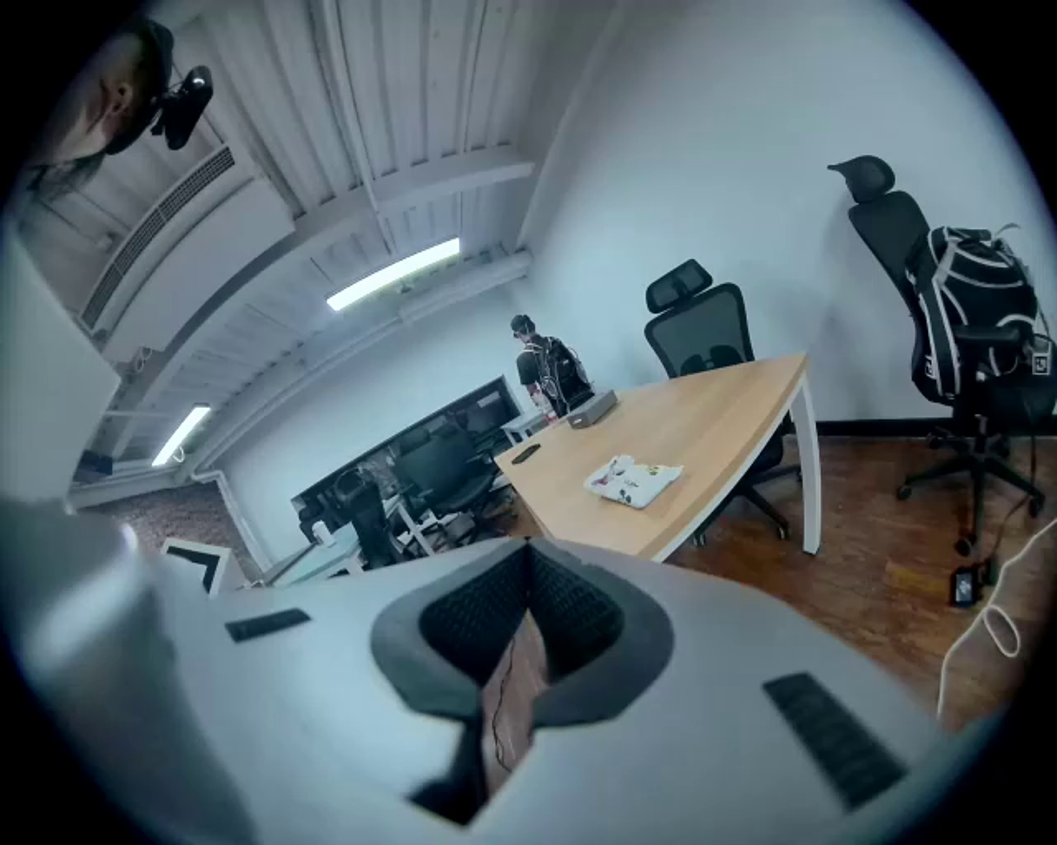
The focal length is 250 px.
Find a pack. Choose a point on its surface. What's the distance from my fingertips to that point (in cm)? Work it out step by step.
Where the fingertips would meet: at (512, 535), depth ≈ 10.7 cm
Pack: at (631, 481), depth ≈ 39.7 cm
Forward = object depth - fingertip depth = 39.7 - 10.7 = 29.0 cm
Right of the fingertips ≈ 18.2 cm
Down from the fingertips ≈ 5.2 cm
Total distance = sqrt(forward^2 + right^2 + down^2) = sqrt(29.0^2 + 18.2^2 + 5.2^2) = 34.6 cm
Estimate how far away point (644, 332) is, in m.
1.290
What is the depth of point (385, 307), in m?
2.573
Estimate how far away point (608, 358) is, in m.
2.564
